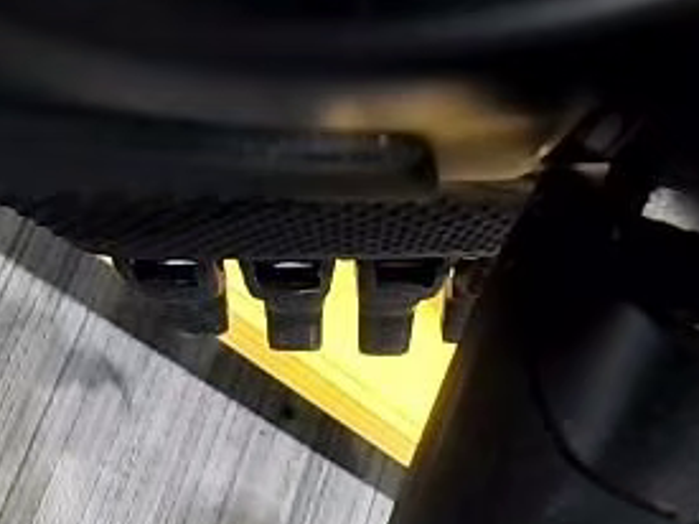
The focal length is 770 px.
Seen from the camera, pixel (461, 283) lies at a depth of 15 centimetres.
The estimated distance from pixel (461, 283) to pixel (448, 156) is 8 centimetres.
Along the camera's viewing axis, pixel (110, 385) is 60 centimetres out.
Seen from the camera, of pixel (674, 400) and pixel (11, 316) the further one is pixel (11, 316).
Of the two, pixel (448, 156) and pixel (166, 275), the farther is pixel (166, 275).
